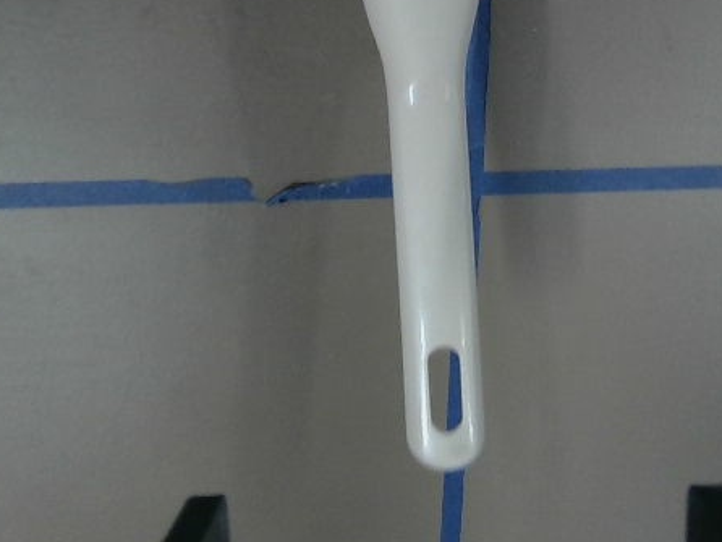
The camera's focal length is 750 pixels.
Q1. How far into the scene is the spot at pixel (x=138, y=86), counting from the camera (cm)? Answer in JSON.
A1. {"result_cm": 26.8}

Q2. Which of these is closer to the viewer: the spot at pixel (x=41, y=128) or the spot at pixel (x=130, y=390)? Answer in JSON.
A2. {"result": "spot at pixel (x=41, y=128)"}

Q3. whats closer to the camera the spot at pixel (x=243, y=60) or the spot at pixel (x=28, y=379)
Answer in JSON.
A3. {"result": "spot at pixel (x=243, y=60)"}

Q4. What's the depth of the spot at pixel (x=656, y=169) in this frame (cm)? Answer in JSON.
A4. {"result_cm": 29.1}

